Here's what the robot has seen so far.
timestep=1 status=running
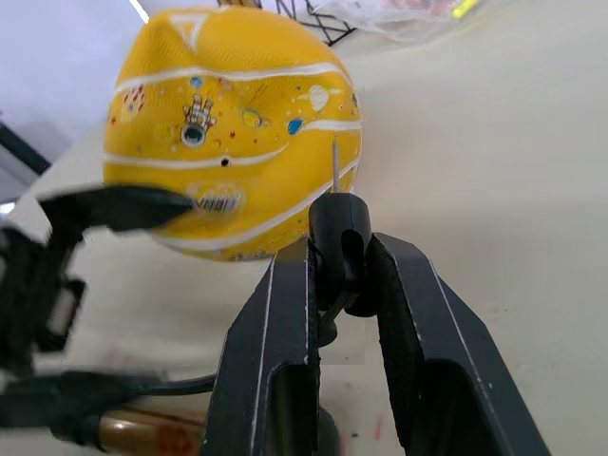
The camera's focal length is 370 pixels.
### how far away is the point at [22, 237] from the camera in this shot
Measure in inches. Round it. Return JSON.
{"value_in": 6}

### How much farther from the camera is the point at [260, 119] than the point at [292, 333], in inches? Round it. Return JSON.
{"value_in": 7}

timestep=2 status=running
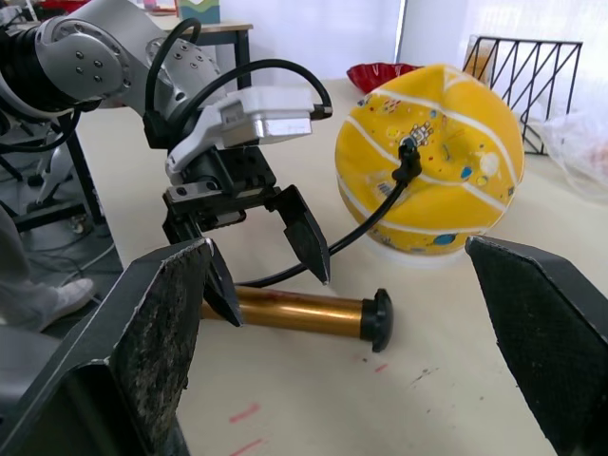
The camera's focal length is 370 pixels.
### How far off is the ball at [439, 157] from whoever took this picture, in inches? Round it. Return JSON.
{"value_in": 13}

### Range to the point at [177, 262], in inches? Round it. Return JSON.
{"value_in": 3}

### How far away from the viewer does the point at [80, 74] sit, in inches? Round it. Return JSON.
{"value_in": 10}

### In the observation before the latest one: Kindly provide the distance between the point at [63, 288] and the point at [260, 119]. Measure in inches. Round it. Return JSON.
{"value_in": 6}

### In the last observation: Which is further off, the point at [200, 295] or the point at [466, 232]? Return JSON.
{"value": "point at [466, 232]"}

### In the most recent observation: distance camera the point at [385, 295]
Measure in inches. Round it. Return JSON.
{"value_in": 11}

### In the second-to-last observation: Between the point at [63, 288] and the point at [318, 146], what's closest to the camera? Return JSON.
{"value": "point at [63, 288]"}

